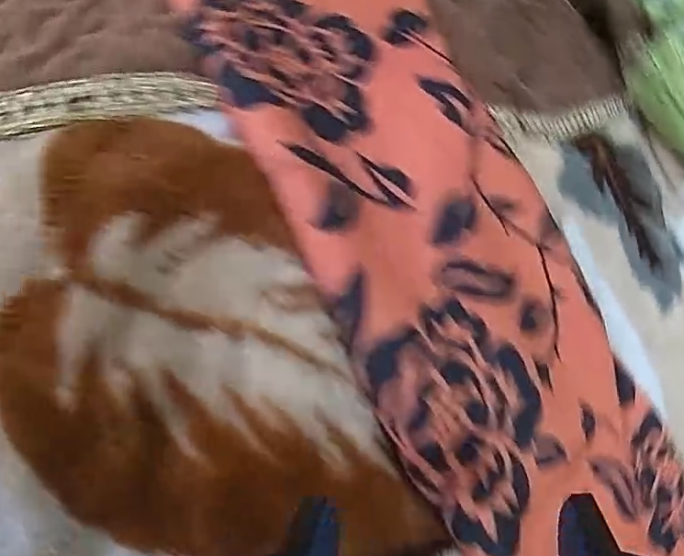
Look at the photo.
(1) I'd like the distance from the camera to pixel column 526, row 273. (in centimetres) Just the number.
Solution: 19.8
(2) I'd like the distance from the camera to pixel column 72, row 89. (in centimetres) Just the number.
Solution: 14.0
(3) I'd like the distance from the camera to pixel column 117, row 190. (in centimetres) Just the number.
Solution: 13.7
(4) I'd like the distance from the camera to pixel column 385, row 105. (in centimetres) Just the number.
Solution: 19.4
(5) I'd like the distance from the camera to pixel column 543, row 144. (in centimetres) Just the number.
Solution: 27.1
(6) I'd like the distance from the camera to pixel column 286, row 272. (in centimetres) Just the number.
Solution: 15.3
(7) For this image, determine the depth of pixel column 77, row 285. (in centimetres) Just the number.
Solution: 12.3
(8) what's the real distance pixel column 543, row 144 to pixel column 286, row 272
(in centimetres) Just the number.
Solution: 17.8
